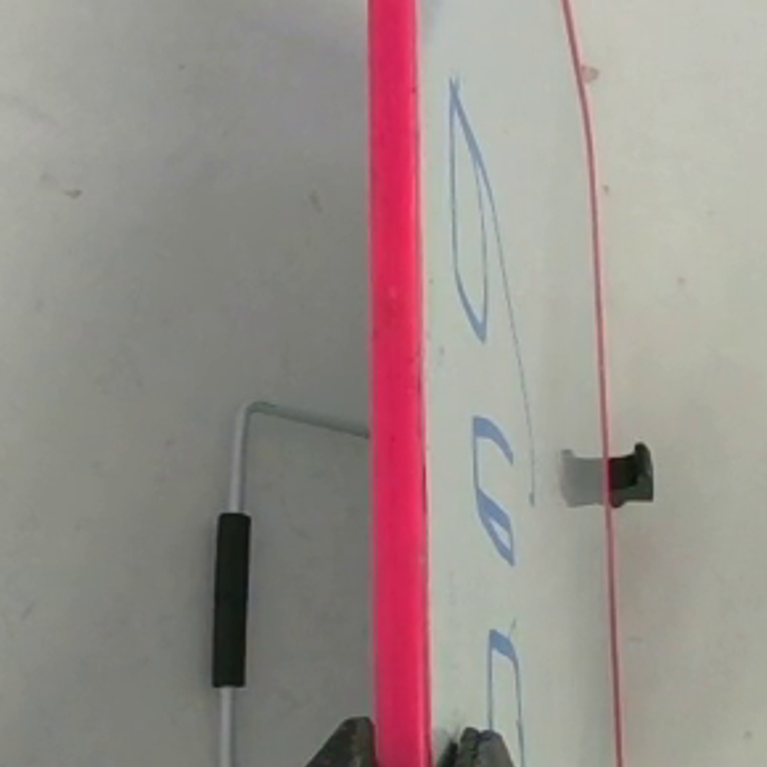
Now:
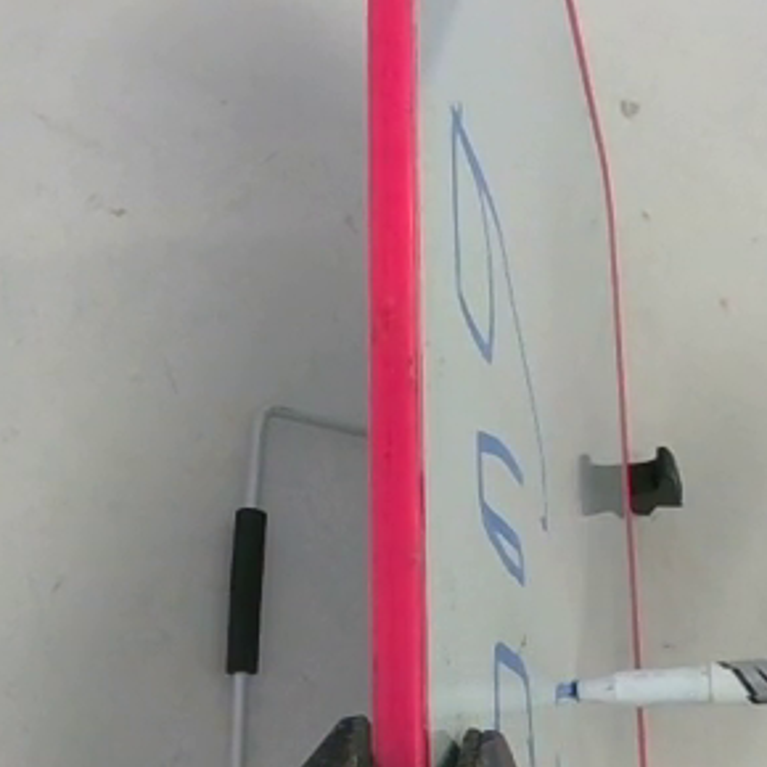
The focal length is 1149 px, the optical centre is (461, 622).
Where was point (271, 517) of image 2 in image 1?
[253, 521]
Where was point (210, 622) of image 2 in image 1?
[193, 637]
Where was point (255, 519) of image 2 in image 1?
[238, 524]
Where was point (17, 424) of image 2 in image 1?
out of view
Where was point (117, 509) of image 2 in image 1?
[88, 523]
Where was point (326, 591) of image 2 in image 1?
[305, 601]
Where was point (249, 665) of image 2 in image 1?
[236, 677]
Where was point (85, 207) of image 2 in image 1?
[39, 187]
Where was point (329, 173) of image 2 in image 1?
[293, 146]
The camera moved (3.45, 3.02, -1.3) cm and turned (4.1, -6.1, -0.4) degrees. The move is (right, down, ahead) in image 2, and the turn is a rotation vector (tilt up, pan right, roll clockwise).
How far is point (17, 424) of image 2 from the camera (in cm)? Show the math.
Match in image 1: out of view, so can't triangulate
Depth by eye ≈ 34.1 cm
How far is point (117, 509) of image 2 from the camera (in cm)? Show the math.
Match in image 1: (88, 523)
Lens distortion: small
Without the rotation = (88, 523) rotated by (-4.1, 6.1, 0.4) degrees = (221, 605)
Parallax in x = 221 − 117 = 104 px
Pixels from centre = 221 − 461 = -240 px
Depth = (focal length × move right − pixels from centre × move ahead) ÷ parallax = (1149 × 3.45 − (-240) × (-1.3)) ÷ 104 = (3964.05 − 312) ÷ 104 = 3652.05 ÷ 104 = 35.1 cm
